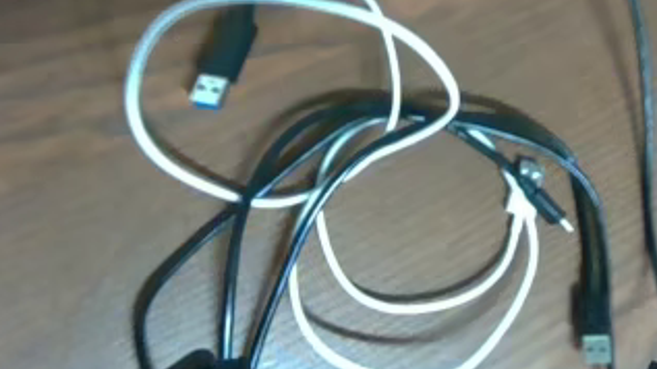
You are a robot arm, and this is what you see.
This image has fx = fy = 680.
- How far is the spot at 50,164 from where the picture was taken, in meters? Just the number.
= 0.274
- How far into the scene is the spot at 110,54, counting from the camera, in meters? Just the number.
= 0.279
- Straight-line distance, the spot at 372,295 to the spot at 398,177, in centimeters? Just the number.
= 5.3
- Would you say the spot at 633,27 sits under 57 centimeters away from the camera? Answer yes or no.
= yes
